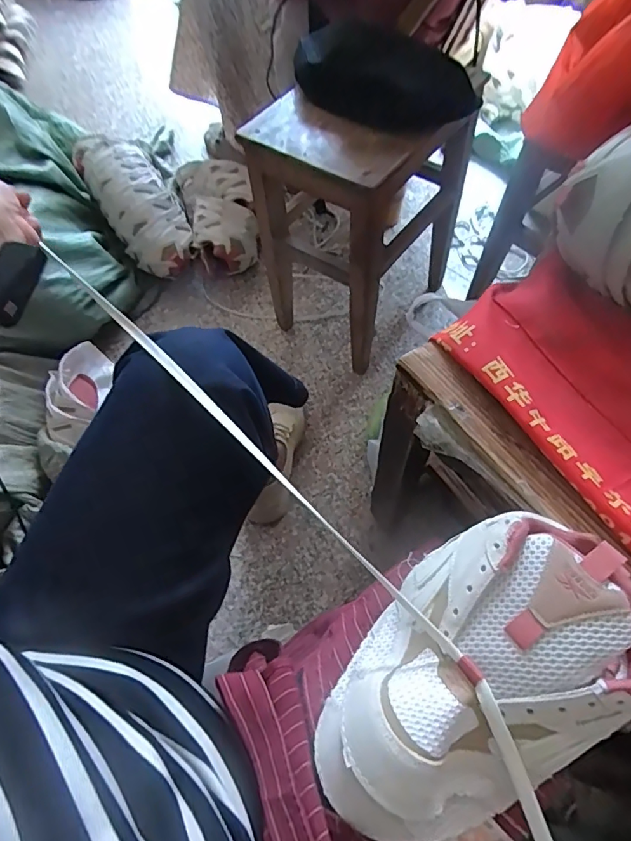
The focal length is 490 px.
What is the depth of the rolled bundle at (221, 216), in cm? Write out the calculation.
Endpoints: (209, 159), (230, 274)
Actual size ≈ 27.6 cm
Size in the image = sqrt((230 - 209)^2 + (274 - 159)^2) = 117 px
Depth = focal length * actual size / size in the image = 490 * 27.6 / 117 = 115.6 cm
